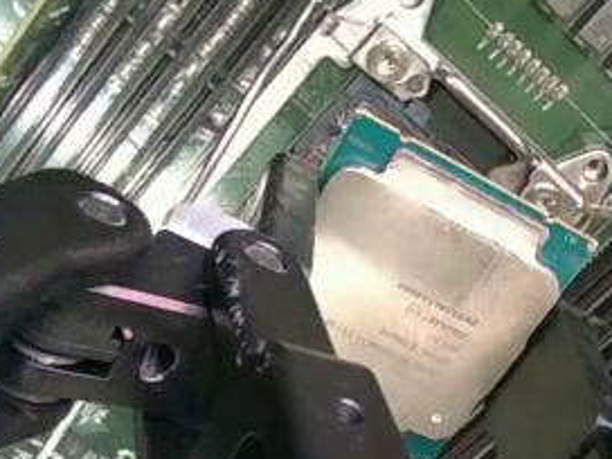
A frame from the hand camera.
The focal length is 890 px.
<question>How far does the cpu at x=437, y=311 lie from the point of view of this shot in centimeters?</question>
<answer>14</answer>
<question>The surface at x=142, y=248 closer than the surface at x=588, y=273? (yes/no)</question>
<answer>Yes.</answer>
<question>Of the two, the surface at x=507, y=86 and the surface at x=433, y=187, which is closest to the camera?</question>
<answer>surface at x=433, y=187</answer>
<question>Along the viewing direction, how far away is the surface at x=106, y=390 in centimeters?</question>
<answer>10</answer>
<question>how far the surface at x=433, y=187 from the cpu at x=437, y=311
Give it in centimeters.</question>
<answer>2</answer>
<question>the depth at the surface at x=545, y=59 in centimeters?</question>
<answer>19</answer>
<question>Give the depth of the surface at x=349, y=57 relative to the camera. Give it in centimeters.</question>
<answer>19</answer>
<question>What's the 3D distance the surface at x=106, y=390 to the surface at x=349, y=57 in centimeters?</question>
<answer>11</answer>
